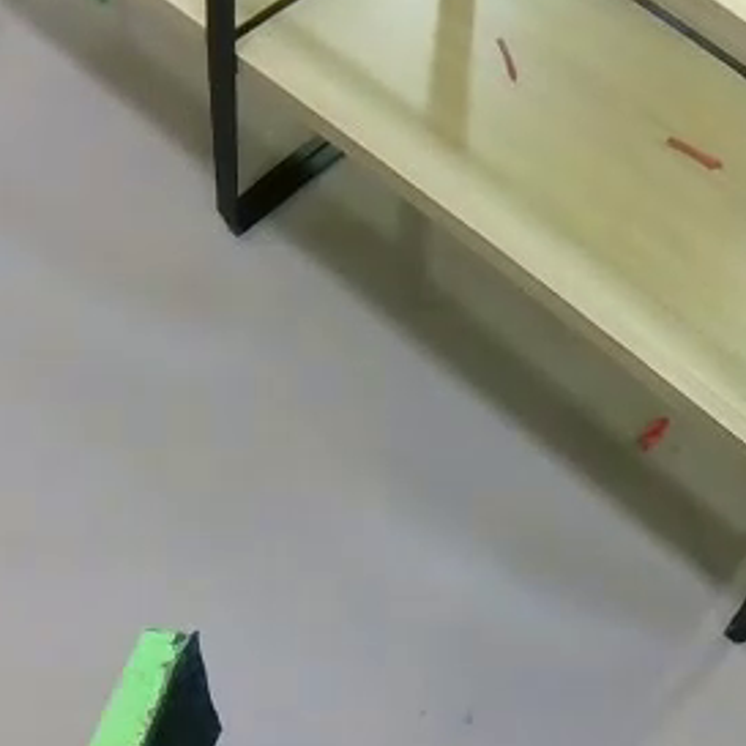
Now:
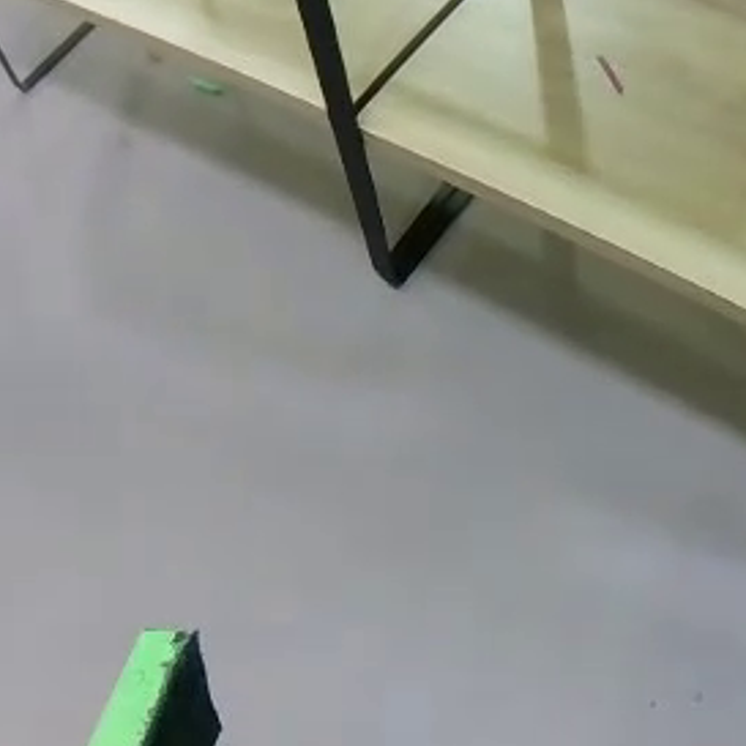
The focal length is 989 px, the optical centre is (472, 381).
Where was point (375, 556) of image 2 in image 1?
[159, 509]
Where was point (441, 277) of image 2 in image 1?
[287, 236]
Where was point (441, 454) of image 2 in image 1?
[247, 417]
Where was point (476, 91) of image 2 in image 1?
[366, 45]
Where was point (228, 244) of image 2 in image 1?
[76, 155]
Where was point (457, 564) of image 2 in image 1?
[242, 534]
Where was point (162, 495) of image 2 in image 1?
out of view
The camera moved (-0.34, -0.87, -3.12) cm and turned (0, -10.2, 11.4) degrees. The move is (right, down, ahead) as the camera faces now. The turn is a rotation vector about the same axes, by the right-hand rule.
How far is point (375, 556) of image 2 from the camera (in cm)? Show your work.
Same point in image 1: (159, 509)
Lens distortion: too large to triangulate
Depth ~ 58.1 cm
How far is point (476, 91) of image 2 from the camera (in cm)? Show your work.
Same point in image 1: (366, 45)
Lens distortion: too large to triangulate
Depth ~ 52.3 cm
